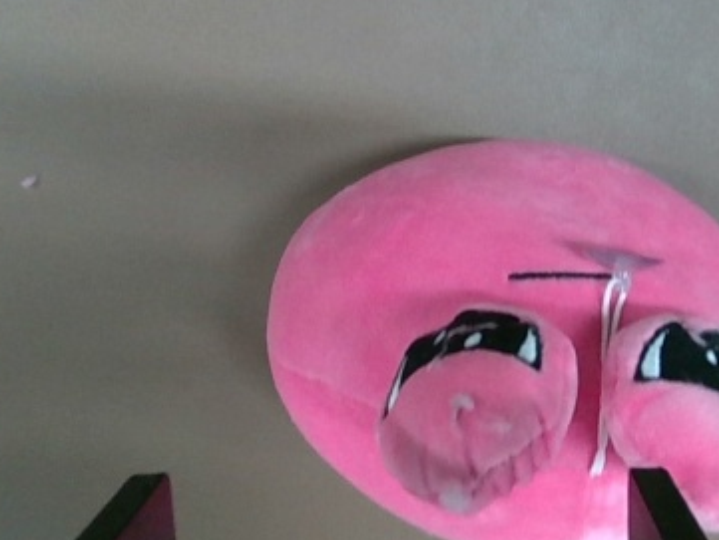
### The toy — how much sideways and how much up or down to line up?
right by 27 mm, up by 23 mm

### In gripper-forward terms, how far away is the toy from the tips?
about 45 mm

